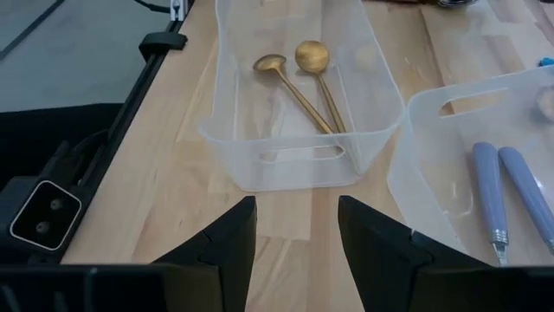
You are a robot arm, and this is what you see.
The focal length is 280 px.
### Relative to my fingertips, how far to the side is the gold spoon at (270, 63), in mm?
That's 18 mm to the left.

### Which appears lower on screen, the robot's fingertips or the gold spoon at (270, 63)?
The robot's fingertips are lower in the image.

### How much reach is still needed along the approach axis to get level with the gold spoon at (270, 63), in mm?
The gold spoon at (270, 63): 244 mm.

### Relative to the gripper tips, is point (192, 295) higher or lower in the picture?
In the picture, point (192, 295) appears lower than the gripper tips.

